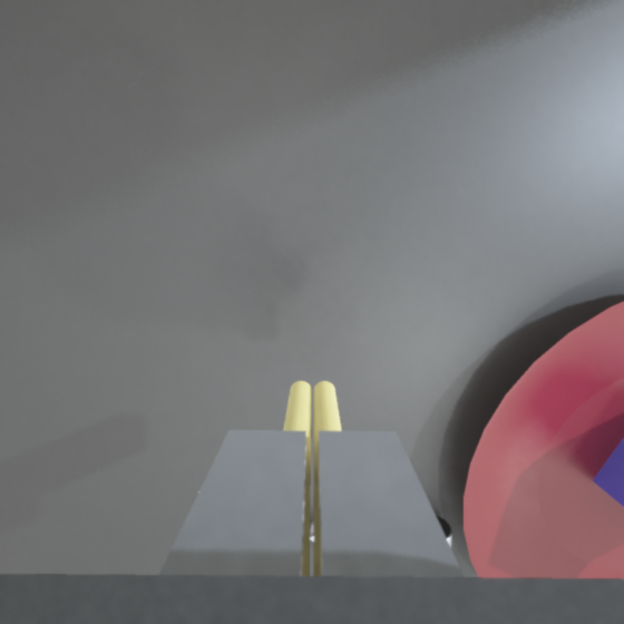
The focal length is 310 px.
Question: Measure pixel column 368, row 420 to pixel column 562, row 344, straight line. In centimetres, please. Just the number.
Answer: 10.8

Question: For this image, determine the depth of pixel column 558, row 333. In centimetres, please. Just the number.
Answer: 17.4

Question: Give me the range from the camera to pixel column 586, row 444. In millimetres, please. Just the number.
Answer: 183

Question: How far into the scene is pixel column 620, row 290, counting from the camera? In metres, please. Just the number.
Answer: 0.168

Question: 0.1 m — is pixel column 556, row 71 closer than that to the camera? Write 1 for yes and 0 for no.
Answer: 0

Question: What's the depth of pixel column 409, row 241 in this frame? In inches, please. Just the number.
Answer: 6.4

